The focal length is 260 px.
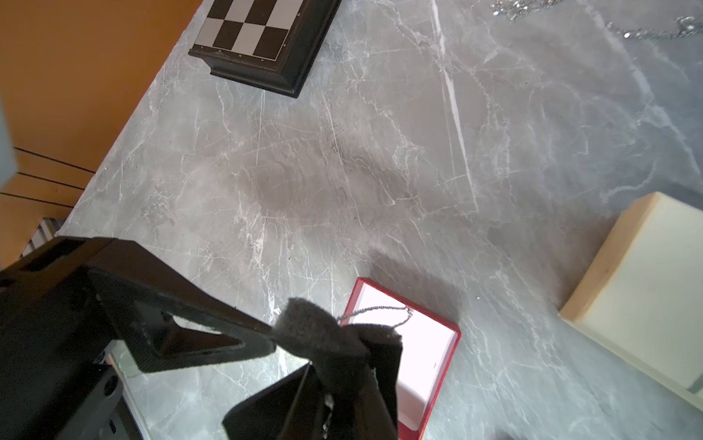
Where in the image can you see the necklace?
(385, 307)

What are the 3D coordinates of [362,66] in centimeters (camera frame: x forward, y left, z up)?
(28.4, -1.1, 15.6)

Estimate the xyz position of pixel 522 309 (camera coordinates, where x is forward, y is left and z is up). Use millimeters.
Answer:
(202, -126, -62)

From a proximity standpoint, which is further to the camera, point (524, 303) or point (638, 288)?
point (524, 303)

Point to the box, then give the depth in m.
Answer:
(445, 354), 0.210 m

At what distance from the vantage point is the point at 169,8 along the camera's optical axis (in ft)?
1.342

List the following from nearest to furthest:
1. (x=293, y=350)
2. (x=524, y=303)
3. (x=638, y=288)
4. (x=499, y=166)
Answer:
(x=293, y=350)
(x=638, y=288)
(x=524, y=303)
(x=499, y=166)

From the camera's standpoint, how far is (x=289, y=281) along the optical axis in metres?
0.261

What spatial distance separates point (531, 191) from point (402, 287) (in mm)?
125

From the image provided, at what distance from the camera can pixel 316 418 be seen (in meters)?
0.066

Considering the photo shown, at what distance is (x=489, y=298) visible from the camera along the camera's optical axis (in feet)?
0.686

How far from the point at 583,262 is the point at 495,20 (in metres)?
0.212

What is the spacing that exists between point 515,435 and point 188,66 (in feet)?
1.761

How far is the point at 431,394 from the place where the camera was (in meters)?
0.201

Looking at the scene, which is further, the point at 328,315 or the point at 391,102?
the point at 391,102

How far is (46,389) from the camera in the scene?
0.093 meters

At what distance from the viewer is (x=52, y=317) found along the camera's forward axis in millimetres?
88

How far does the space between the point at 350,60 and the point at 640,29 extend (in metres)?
0.240

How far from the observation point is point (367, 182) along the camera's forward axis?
10.11 inches
